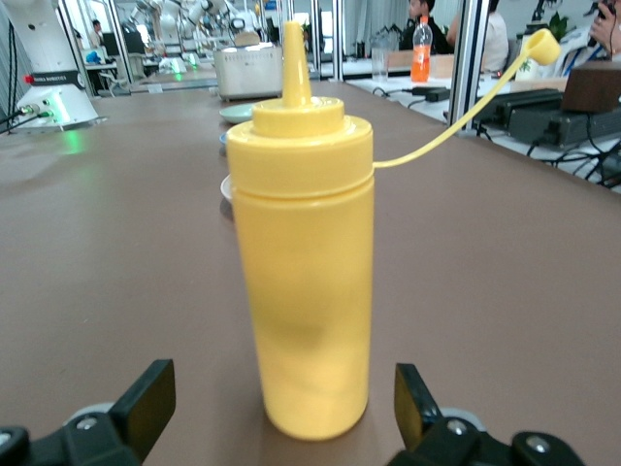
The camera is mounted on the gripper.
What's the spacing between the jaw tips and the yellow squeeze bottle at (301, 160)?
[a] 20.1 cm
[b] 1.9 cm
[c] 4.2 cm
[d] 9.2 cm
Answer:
[d] 9.2 cm
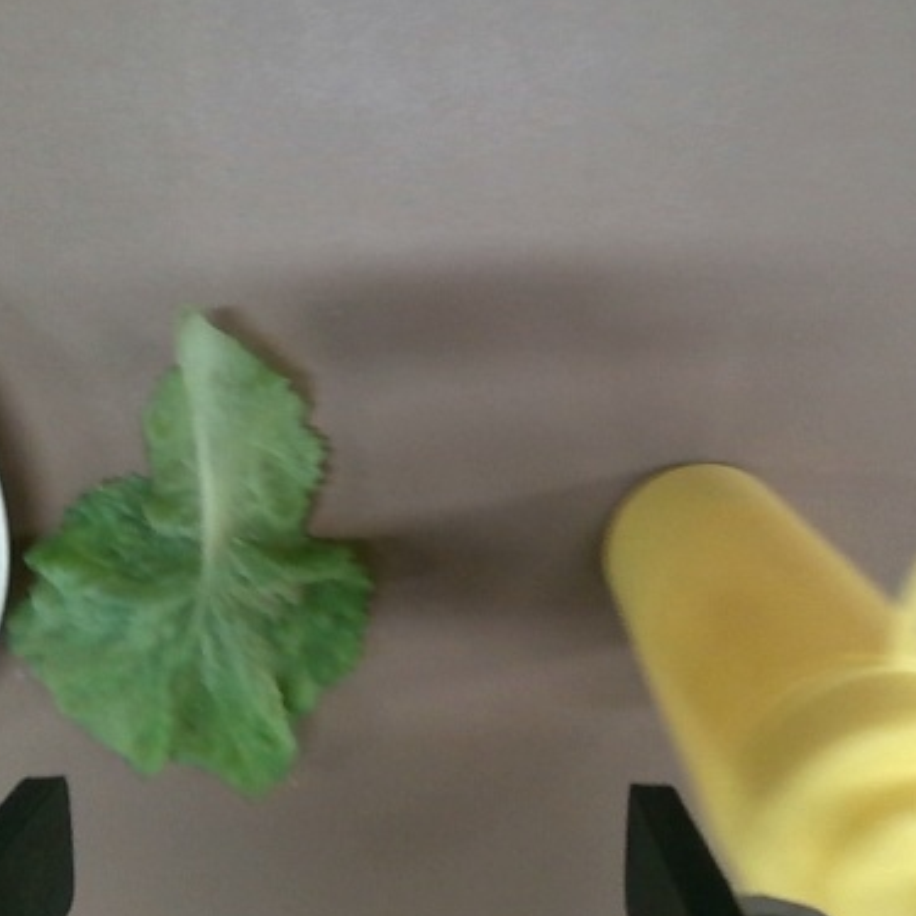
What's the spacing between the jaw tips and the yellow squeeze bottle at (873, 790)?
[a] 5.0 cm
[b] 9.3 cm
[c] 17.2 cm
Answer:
[b] 9.3 cm
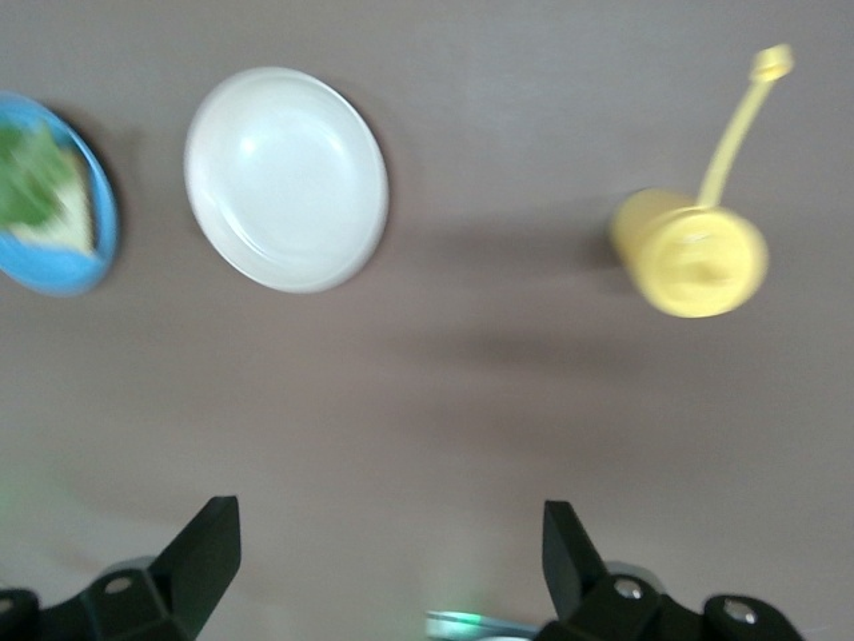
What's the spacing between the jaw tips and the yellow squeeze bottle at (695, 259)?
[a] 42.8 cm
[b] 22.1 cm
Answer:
[b] 22.1 cm
